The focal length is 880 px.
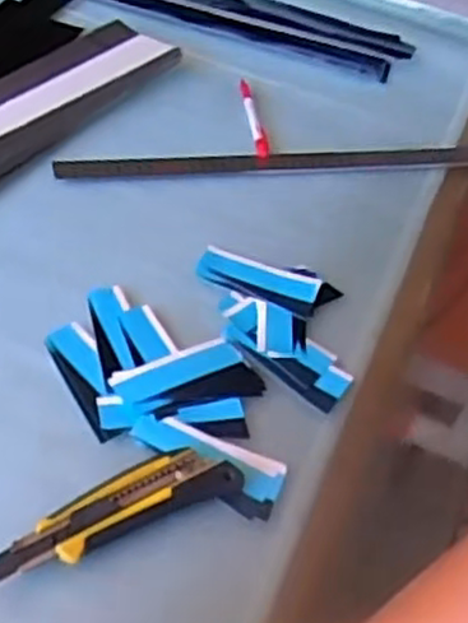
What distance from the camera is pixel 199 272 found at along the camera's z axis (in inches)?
28.26

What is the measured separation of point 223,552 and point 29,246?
30.4 cm

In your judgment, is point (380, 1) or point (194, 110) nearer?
point (194, 110)

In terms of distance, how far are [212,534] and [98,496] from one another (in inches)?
2.94

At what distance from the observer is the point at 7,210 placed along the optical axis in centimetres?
73.5

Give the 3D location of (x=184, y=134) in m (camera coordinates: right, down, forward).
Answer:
(-0.050, -0.177, 0.876)

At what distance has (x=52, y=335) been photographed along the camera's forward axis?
2.130 feet

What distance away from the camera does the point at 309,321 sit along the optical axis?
2.298 ft

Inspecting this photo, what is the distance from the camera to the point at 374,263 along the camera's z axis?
76.6 cm

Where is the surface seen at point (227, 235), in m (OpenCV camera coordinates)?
(-0.006, -0.066, 0.762)

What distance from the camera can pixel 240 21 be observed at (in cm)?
103.5

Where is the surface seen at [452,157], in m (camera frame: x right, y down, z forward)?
(0.227, -0.161, 0.931)

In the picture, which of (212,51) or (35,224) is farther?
(212,51)

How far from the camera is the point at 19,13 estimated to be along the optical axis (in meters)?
0.987

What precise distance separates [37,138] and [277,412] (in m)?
0.360

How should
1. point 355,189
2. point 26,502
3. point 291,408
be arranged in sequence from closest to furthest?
point 26,502 → point 291,408 → point 355,189

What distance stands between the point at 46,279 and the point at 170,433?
17.8cm

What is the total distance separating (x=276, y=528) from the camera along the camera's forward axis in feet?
1.869

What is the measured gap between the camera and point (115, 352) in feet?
2.135

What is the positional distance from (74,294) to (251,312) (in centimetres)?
14.0

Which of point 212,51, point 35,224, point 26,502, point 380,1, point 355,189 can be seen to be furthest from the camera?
point 380,1

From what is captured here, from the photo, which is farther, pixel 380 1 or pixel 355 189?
pixel 380 1
